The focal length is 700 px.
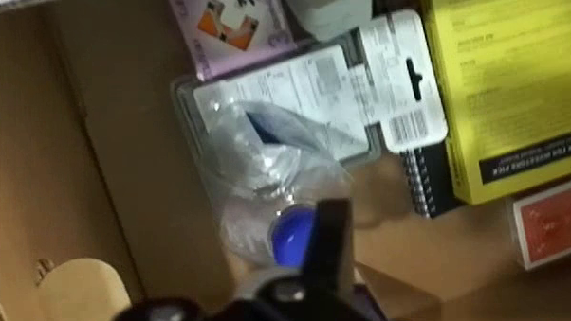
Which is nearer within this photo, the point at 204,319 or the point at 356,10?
the point at 204,319

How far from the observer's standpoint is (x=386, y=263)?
1.818 ft

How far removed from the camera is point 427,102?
0.487 meters

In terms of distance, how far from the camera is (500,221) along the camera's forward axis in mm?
557

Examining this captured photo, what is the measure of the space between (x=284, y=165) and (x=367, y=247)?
0.108m

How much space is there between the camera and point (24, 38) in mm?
404

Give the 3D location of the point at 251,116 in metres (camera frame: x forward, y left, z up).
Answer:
(0.474, 0.021, 0.029)

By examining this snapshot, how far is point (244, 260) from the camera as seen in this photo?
0.536 m

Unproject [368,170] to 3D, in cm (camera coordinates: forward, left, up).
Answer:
(52.6, -6.3, -0.8)

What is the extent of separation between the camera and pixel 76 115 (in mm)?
485

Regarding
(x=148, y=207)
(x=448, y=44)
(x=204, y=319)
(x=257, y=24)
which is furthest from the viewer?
(x=148, y=207)

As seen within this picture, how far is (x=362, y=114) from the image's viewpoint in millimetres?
486

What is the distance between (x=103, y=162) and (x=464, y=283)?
297mm

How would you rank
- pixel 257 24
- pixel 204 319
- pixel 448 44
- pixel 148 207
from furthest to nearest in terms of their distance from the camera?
pixel 148 207
pixel 448 44
pixel 257 24
pixel 204 319

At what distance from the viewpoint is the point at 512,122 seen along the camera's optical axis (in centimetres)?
49.1

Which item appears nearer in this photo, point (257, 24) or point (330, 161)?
point (257, 24)

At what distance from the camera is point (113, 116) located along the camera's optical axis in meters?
0.492

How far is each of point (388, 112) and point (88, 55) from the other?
199mm

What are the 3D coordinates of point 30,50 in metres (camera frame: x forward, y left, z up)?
(0.410, 0.135, 0.060)

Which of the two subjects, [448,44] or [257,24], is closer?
[257,24]

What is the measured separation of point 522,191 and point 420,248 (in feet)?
0.309

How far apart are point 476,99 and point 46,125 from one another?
0.903 feet

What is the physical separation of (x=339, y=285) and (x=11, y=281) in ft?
0.570
